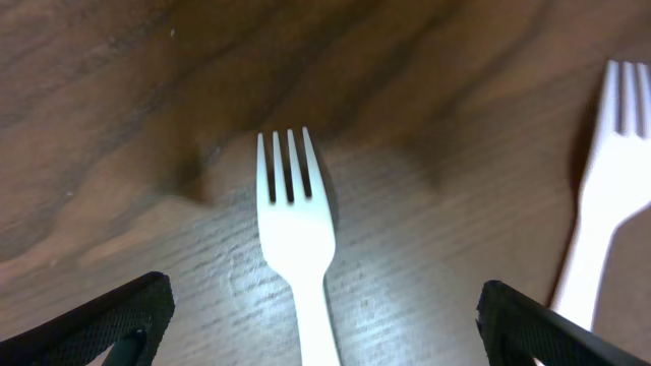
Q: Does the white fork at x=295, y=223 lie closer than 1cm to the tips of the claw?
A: no
